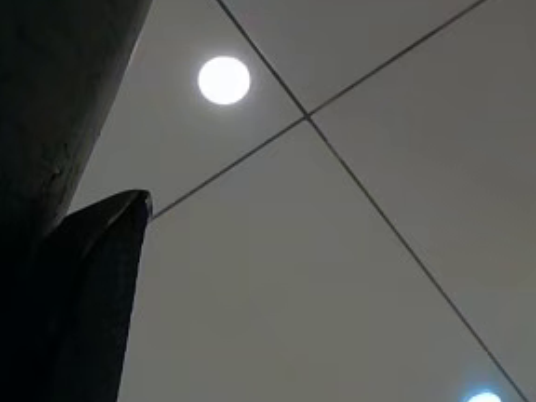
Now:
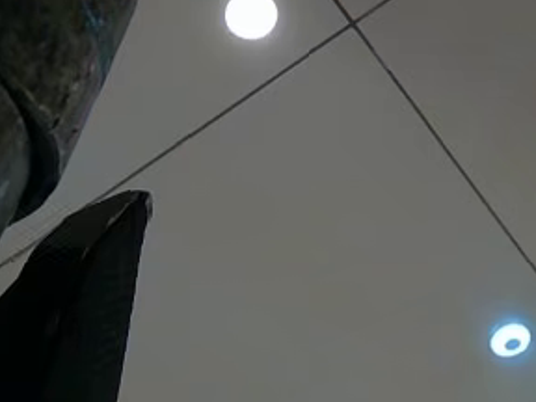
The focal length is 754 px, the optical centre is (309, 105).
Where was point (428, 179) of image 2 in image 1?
[385, 261]
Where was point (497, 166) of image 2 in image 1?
[451, 247]
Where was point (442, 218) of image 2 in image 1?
[398, 298]
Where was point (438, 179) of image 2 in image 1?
[394, 261]
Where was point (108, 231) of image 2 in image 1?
on the gripper
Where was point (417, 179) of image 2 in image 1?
[374, 261]
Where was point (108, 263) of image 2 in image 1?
on the gripper
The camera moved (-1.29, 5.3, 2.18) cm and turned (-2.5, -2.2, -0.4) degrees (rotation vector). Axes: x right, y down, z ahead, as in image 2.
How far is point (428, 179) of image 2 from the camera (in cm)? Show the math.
In image 1: (385, 261)
Lens distortion: small
With the camera's turn undone = (385, 261) rotated by (2.5, 2.2, 0.4) degrees = (413, 228)
Parallax in y = 228 - 179 = 49 px
Pixels from centre = 228 - 105 = 123 px
Depth = (focal length * move down - pixels from centre * move ahead) / parallax = (754 * 5.3 - 123 * 2.18) / 49 = (3996.2 - 268.14) / 49 = 3728.06 / 49 = 76.1 cm
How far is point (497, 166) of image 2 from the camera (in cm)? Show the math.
In image 1: (451, 247)
Lens distortion: small
With the camera's turn undone = (451, 247) rotated by (2.5, 2.2, 0.4) degrees = (479, 215)
Parallax in y = 215 - 166 = 49 px
Pixels from centre = 215 - 105 = 110 px
Depth = (focal length * move down - pixels from centre * move ahead) / parallax = (754 * 5.3 - 110 * 2.18) / 49 = (3996.2 - 239.8) / 49 = 3756.4 / 49 = 76.7 cm
